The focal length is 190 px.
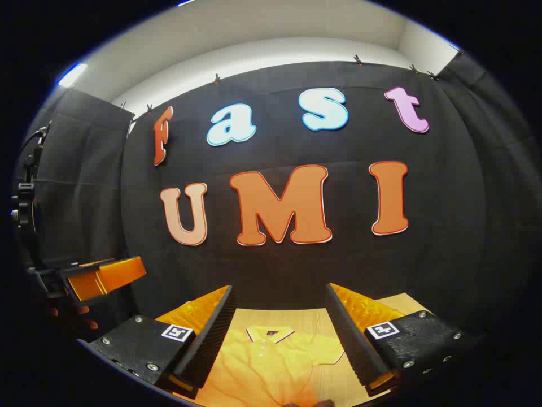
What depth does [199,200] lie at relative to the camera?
697mm

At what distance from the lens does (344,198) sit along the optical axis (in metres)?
0.592

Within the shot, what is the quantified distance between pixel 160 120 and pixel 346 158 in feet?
3.041

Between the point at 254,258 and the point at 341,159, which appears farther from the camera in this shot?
the point at 254,258

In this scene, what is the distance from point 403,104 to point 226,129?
0.833 meters

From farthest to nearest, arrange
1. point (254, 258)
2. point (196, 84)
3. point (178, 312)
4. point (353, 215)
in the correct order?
point (196, 84)
point (254, 258)
point (353, 215)
point (178, 312)

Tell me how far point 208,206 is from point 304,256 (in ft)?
1.400

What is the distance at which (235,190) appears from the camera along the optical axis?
670 millimetres

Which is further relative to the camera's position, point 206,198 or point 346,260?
point 206,198

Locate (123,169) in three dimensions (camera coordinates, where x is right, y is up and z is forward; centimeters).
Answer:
(-70.7, 19.2, 63.7)

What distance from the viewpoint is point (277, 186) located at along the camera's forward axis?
0.637m

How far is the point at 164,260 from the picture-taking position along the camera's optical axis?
0.685m

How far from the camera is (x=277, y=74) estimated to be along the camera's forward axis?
667 millimetres

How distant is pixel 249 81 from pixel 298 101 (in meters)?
0.309

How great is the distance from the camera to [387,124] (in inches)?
22.16

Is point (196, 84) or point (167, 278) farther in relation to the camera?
point (196, 84)

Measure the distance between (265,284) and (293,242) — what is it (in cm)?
23.7

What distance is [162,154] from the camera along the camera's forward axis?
2.347 ft

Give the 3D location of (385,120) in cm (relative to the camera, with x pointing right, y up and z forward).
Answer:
(47.2, 39.6, 56.4)

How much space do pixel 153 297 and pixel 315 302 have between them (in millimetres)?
778

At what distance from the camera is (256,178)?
2.128 ft

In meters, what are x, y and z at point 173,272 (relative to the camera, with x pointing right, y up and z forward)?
(-0.459, -0.357, 0.696)

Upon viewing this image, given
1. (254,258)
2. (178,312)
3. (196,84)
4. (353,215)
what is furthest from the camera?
(196,84)
